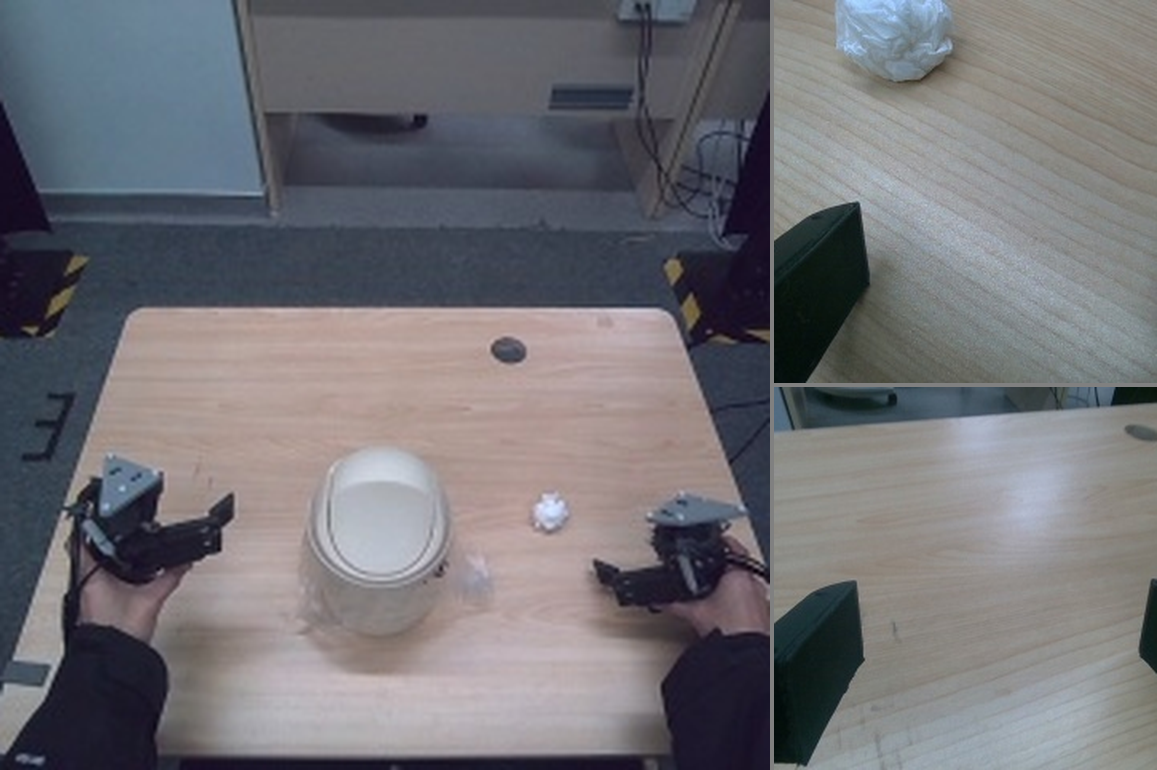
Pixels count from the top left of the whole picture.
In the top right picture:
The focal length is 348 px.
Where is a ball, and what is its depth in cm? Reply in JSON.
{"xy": [896, 37], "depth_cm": 11.0}
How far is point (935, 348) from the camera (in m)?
0.090
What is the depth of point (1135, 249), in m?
0.101
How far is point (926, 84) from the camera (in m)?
0.128
